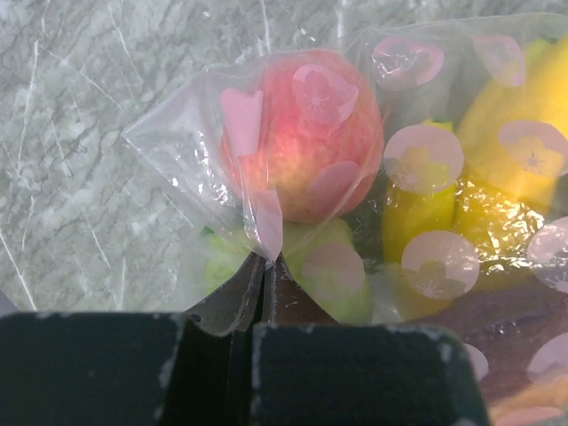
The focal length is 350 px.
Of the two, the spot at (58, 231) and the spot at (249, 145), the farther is the spot at (58, 231).
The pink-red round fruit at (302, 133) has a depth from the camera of 15 cm.
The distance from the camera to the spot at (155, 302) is 26 cm.
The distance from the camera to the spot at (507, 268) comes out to 15 cm.
